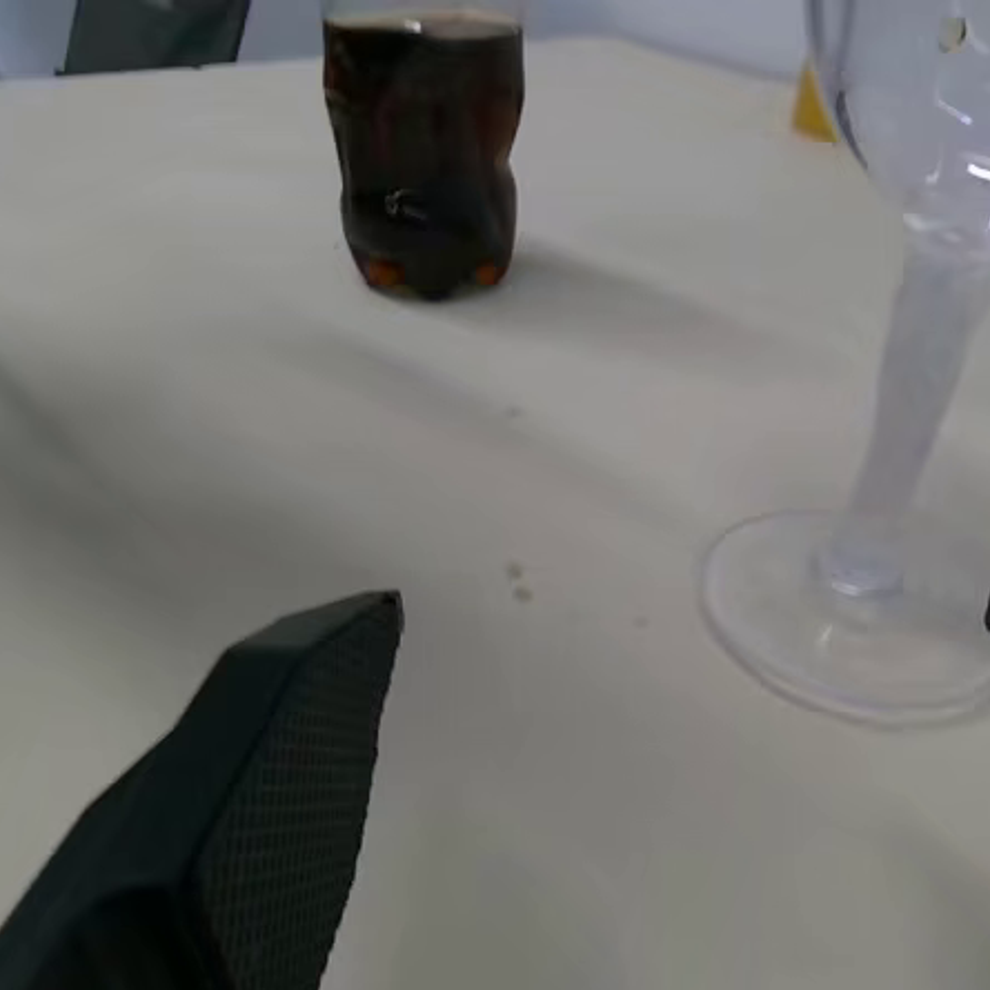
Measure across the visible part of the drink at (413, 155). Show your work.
True span ~ 5.7 cm
Opposite edges: (339, 155), (508, 155)
Span in the image = 508 - 339 = 169 px
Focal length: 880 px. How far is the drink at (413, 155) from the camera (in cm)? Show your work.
Depth = focal length * true span / span in the image = 880 * 5.7 / 169 = 29.7 cm
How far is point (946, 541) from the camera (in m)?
0.235
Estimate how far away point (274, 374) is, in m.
0.277
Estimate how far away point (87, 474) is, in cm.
22.8
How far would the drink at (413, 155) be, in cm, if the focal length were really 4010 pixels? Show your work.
Depth = focal length * true span / span in the image = 4010 * 5.7 / 169 = 135.2 cm
